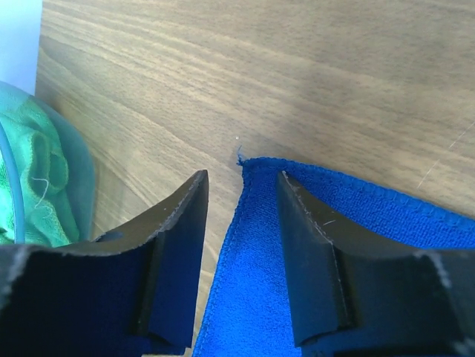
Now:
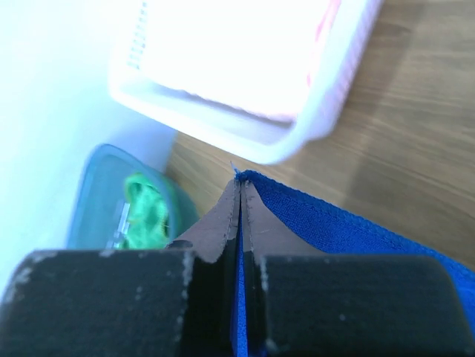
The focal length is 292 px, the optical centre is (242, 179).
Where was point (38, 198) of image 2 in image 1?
out of view
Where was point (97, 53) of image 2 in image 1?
out of view
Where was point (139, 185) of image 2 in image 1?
out of view
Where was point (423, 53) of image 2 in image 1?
out of view
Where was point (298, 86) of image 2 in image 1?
out of view
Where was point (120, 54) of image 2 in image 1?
out of view
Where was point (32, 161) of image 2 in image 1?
out of view
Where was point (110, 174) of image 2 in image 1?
out of view
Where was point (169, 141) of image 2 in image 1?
[37, 38]
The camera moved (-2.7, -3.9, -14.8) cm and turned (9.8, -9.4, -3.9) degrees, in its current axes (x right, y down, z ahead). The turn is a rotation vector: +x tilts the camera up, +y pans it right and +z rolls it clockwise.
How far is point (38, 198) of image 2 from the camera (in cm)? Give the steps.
In image 1: out of view, so can't triangulate
Depth ≈ 41.8 cm
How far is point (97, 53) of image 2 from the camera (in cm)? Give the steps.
In image 1: out of view, so can't triangulate
Depth ≈ 40.1 cm
